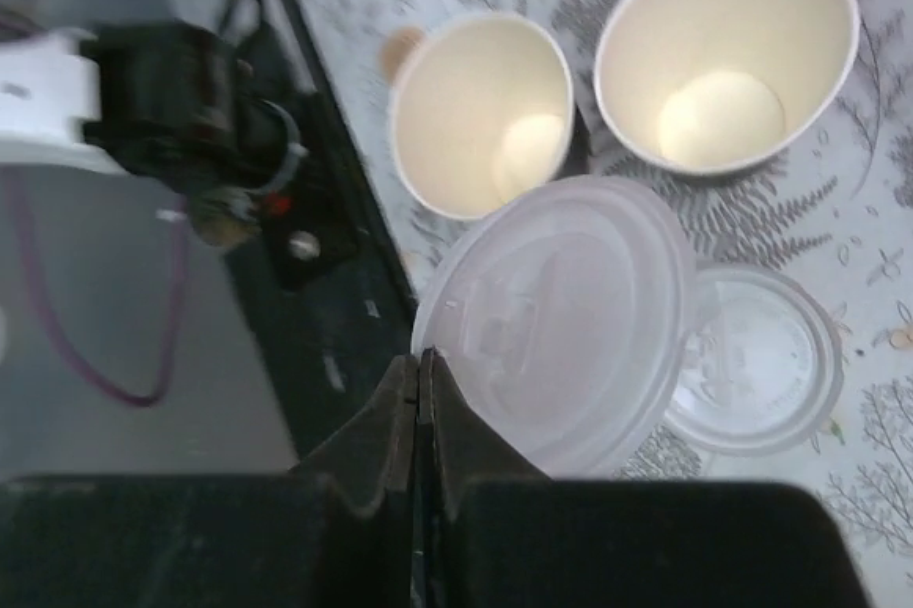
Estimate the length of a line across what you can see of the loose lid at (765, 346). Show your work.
Physical span ≈ 9.3 cm
Endpoints: (739, 455), (782, 276)
Apparent span = √((782 - 739)² + (455 - 276)²) = 184 px
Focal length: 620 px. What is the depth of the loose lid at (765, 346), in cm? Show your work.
Depth = focal length · physical span / apparent span = 620 · 9.3 / 184 = 31.3 cm
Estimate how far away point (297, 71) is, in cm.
45.9
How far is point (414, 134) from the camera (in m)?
0.286
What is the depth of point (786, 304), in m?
0.308
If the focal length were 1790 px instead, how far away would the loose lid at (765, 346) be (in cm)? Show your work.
Depth = focal length · physical span / apparent span = 1790 · 9.3 / 184 = 90.5 cm
